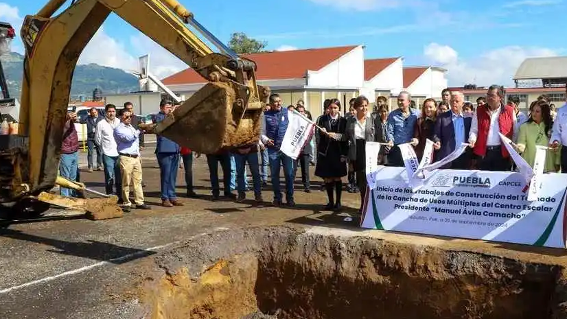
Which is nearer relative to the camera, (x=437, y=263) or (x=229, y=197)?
(x=437, y=263)

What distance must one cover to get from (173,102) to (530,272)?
745cm

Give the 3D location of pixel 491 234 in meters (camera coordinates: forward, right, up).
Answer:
(6.50, 2.52, -0.92)

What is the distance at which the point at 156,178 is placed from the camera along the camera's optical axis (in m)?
13.9

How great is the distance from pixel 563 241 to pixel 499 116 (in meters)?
1.97

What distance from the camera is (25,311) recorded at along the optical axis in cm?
474

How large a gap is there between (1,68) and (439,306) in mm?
6966

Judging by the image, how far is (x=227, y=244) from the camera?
6646 millimetres

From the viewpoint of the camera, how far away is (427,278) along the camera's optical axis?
19.4 feet

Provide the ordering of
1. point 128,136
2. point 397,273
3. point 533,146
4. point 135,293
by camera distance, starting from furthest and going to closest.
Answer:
point 128,136
point 533,146
point 397,273
point 135,293

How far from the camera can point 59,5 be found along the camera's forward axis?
21.7 ft

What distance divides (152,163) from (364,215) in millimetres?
11595

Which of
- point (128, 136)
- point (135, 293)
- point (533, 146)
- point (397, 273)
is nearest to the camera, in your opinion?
point (135, 293)

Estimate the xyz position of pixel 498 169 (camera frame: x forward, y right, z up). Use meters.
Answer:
(7.43, 2.98, -0.13)

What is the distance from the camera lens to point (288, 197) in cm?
935

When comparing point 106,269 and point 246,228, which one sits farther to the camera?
point 246,228

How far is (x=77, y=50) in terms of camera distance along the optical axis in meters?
6.48

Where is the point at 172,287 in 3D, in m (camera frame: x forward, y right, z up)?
(5.70, -1.18, -1.36)

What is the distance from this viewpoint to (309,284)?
21.6 feet

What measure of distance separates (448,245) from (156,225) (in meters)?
4.14

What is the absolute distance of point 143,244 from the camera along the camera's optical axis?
22.5ft

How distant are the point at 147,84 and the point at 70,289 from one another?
6.48 m

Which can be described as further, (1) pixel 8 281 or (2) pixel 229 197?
(2) pixel 229 197
